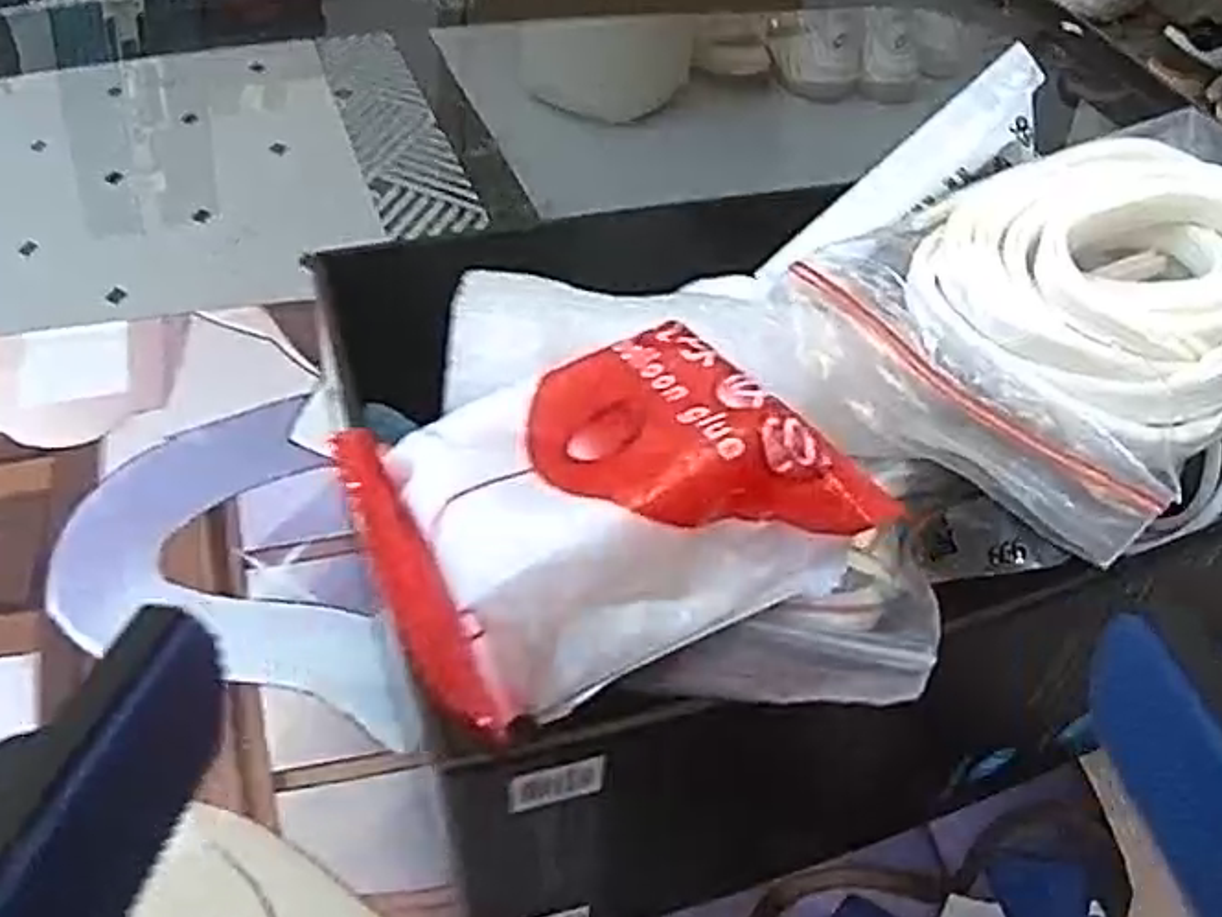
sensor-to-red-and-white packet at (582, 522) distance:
14 cm
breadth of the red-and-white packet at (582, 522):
6 cm
